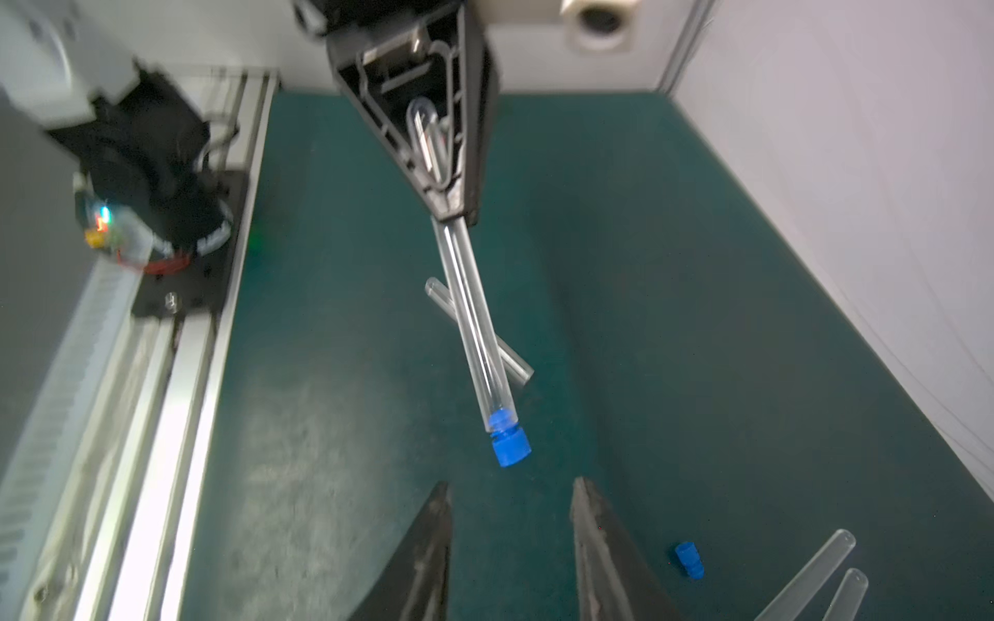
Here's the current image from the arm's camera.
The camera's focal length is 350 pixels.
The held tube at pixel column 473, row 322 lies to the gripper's left.
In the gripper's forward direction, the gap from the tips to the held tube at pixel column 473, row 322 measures 7.0cm.
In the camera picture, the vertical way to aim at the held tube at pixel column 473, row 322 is up.
